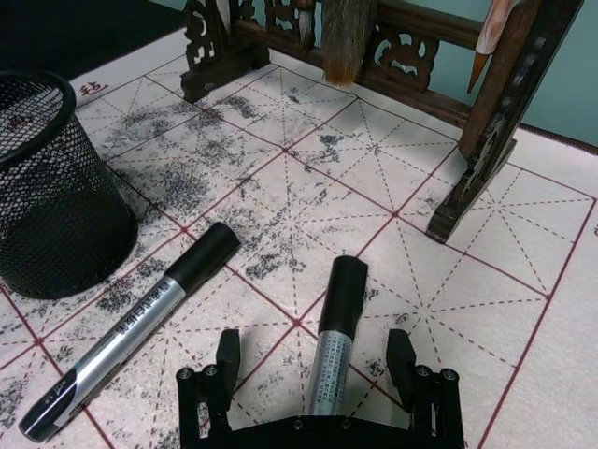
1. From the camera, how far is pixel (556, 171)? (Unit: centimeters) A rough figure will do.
Pixel (556, 171) is at a depth of 27 centimetres.
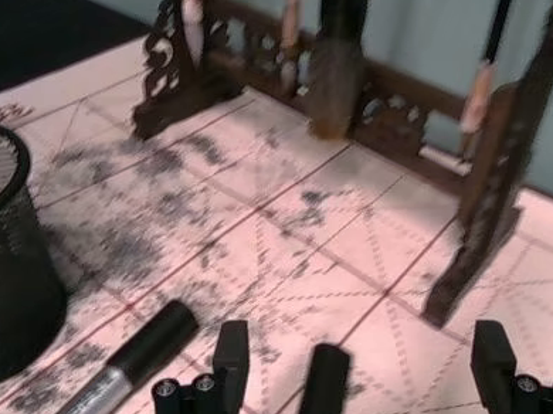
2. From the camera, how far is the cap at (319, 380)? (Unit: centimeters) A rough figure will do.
The cap at (319, 380) is at a depth of 27 centimetres.
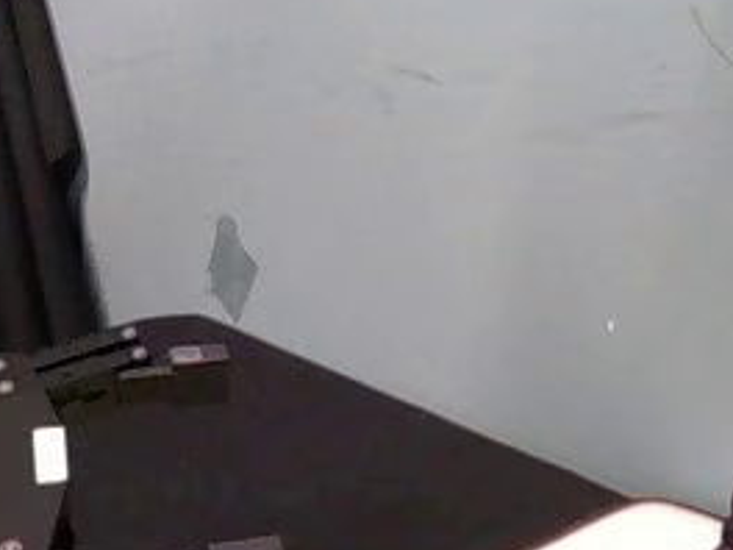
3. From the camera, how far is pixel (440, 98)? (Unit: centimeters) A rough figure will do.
Pixel (440, 98) is at a depth of 54 centimetres.
